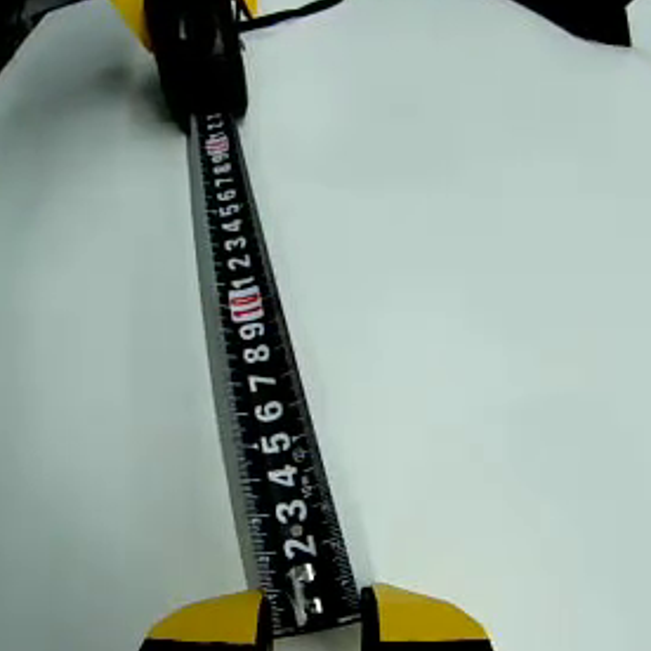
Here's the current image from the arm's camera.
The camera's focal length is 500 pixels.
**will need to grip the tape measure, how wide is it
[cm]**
roughly 2.7 cm

